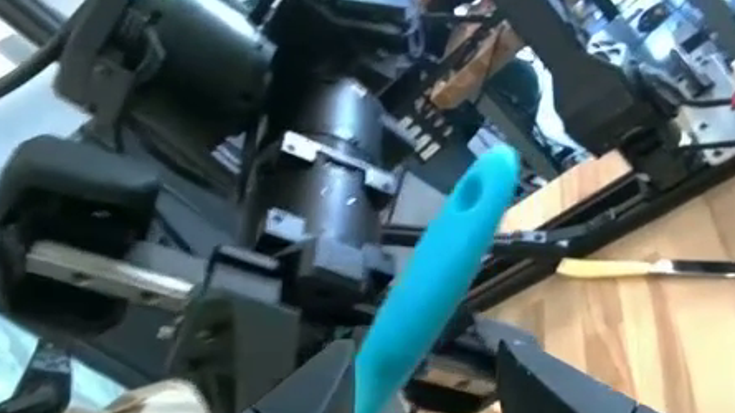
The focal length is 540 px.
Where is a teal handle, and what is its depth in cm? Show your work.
Position in the image: (426, 294)
Endpoints: (401, 276), (455, 308)
Span in the image = sqrt((455 - 401)^2 + (308 - 276)^2) = 63 px
Physical span ≈ 1.4 cm
Distance = focal length * physical span / span in the image = 540 * 1.4 / 63 = 12.0 cm
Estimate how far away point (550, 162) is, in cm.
159.8
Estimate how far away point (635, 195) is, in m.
0.575
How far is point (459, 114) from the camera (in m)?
1.675
